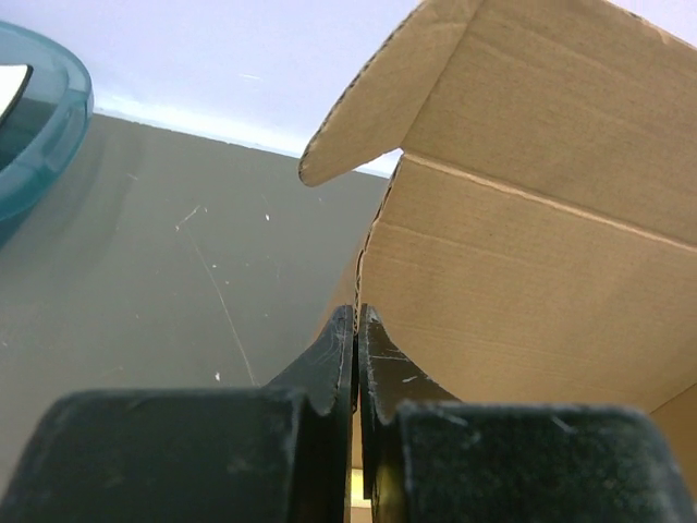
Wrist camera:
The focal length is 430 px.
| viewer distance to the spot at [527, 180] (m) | 0.166 |
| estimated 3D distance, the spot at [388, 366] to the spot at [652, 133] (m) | 0.140 |
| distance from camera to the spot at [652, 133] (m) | 0.156 |
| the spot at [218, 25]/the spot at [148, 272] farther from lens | spot at [218, 25] |
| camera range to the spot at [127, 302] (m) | 0.329 |
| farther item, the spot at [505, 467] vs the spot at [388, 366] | spot at [388, 366] |
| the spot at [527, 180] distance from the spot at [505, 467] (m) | 0.155 |
